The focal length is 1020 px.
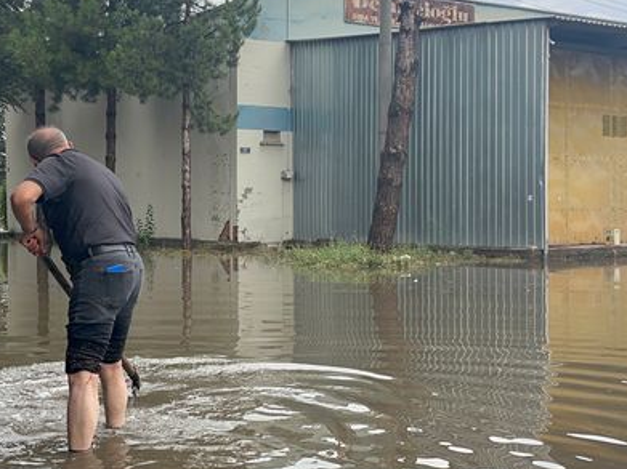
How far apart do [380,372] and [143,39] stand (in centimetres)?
1714

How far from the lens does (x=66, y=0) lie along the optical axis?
25327mm

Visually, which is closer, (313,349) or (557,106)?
(313,349)

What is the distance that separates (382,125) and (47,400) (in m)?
15.6

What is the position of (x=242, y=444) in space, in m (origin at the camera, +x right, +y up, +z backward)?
(-0.38, -1.12, -5.43)

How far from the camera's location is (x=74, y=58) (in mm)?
24865

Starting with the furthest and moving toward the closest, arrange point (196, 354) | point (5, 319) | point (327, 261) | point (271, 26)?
1. point (271, 26)
2. point (327, 261)
3. point (5, 319)
4. point (196, 354)

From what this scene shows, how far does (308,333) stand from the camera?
988 centimetres

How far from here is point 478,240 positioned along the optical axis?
2193cm

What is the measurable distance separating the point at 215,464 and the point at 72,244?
1.38m

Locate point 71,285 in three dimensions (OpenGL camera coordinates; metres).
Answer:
(-1.36, -0.29, -5.64)

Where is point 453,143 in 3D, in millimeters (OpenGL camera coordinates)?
(3015, 1983, -22308)

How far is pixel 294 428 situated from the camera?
19.1 ft

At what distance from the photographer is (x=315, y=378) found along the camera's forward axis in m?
7.41

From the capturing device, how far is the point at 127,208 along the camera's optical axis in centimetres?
553

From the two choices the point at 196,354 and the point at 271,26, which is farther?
the point at 271,26

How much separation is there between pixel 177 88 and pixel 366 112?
14.9ft

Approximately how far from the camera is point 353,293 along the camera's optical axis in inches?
539

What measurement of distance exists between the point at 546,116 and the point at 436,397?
49.6 feet

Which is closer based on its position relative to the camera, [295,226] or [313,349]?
[313,349]

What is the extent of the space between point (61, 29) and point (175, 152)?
180 inches

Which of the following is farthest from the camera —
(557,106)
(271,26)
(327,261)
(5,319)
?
(271,26)

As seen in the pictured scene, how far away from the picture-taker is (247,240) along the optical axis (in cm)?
2519
